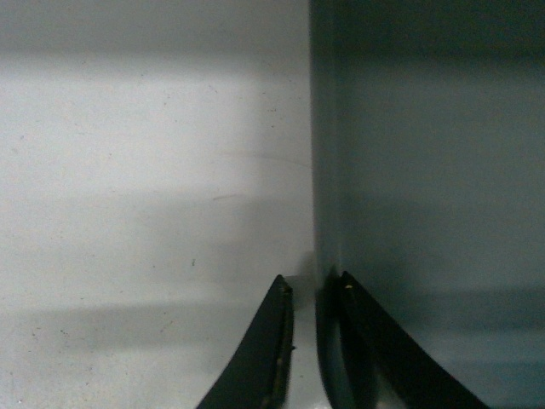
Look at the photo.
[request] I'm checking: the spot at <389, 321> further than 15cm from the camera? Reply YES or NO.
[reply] NO
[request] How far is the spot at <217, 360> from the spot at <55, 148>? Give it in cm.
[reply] 8.0cm
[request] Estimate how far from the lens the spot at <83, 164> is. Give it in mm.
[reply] 102mm
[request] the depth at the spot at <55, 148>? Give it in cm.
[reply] 10.2cm
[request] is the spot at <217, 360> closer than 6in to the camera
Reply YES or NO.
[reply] YES
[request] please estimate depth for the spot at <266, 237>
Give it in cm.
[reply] 10.4cm
